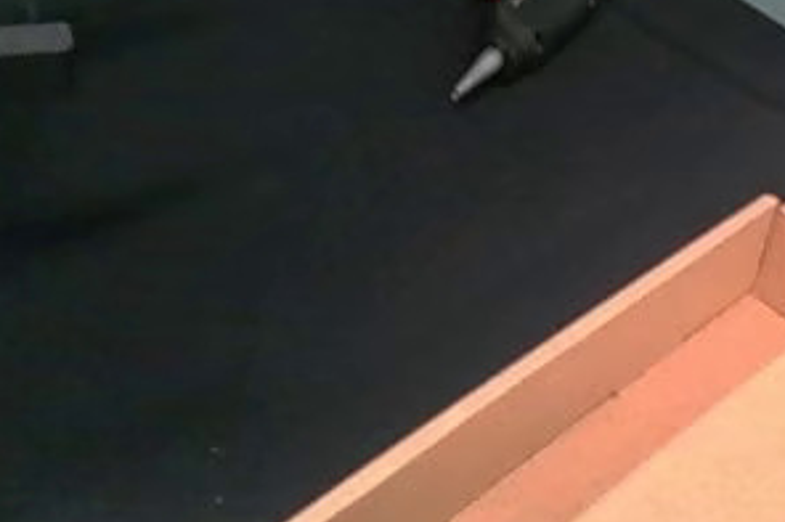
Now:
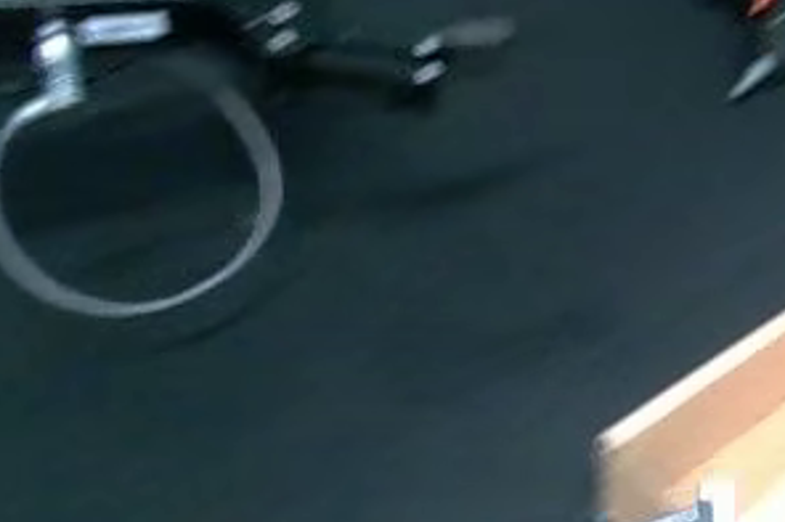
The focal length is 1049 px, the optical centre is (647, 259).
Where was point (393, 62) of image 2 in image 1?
out of view
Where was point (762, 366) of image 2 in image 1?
[418, 480]
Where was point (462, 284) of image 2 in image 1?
[57, 359]
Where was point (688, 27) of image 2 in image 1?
[412, 9]
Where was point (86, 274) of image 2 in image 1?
out of view
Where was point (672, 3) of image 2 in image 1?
out of view
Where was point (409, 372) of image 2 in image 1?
out of view
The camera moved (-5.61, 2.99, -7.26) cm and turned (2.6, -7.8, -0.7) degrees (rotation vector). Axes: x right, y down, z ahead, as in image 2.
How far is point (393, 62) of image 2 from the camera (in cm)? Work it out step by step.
In image 1: out of view, so can't triangulate
Estimated depth ≈ 30.9 cm
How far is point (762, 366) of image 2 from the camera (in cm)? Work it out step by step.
In image 1: (418, 480)
Lens distortion: small
Without the rotation = (418, 480) rotated by (-2.6, 7.8, 0.7) degrees = (560, 523)
Parallax in x = 560 − 762 = -202 px
Pixels from centre = 560 − 647 = -87 px
Depth = (focal length × move right − pixels from centre × move ahead) / parallax = (1049 × (-5.61) − (-87) × (-7.26)) / (-202) = (-5884.89 − 631.62) / (-202) = -6516.51 / (-202) = 32.3 cm
